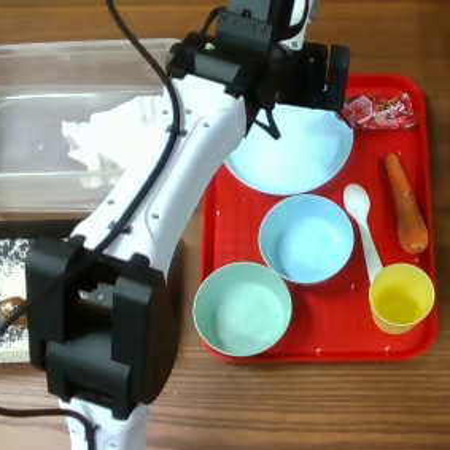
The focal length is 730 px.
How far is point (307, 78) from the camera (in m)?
0.758
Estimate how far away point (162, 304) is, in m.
0.502
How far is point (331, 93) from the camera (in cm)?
77.6
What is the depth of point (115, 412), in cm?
54.2
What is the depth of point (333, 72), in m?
0.769
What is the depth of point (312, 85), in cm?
75.9
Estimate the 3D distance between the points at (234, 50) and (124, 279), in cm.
23.0
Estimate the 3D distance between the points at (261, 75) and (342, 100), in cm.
19.1
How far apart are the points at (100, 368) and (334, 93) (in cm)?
40.5
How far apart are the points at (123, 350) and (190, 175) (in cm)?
13.7
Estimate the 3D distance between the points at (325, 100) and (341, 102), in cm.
1.8
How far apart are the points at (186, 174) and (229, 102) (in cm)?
7.5
